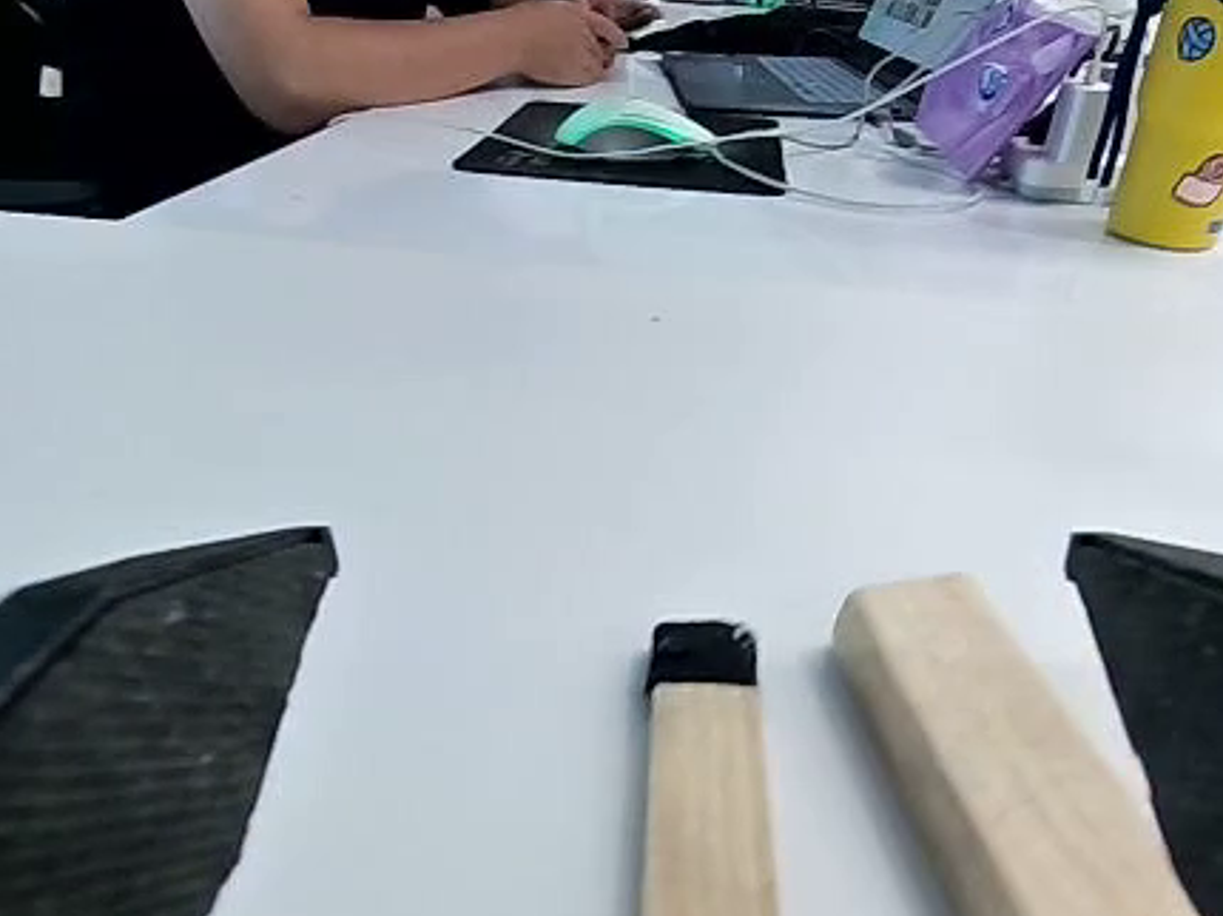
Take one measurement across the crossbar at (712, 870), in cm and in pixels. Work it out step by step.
Physical span: about 2.3 cm
Edge pixels: (644, 870), (772, 870)
Apparent span = 772 - 644 = 128 px
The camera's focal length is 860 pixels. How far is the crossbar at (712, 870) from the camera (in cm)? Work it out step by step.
Depth = focal length * physical span / apparent span = 860 * 2.3 / 128 = 15.5 cm
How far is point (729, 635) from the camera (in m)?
0.21
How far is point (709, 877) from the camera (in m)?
0.15
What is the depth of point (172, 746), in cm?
6.7
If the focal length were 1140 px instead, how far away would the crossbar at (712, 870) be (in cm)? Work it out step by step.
Depth = focal length * physical span / apparent span = 1140 * 2.3 / 128 = 20.5 cm
